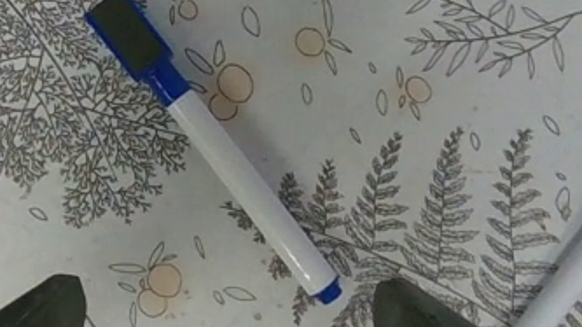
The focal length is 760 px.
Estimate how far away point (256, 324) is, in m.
0.221
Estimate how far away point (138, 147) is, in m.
0.216
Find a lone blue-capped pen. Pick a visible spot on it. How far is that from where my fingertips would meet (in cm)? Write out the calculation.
Where the fingertips would meet: at (226, 296), depth: about 14.9 cm
Lone blue-capped pen: at (217, 151), depth: about 20.8 cm
Forward = object depth - fingertip depth = 20.8 - 14.9 = 5.9 cm
Right of the fingertips: about -0.3 cm
Down from the fingertips: about -3.2 cm
Total distance = sqrt(forward^2 + right^2 + down^2) = sqrt(5.9^2 + (-0.3)^2 + (-3.2)^2) = 6.7 cm
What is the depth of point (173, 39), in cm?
21.4
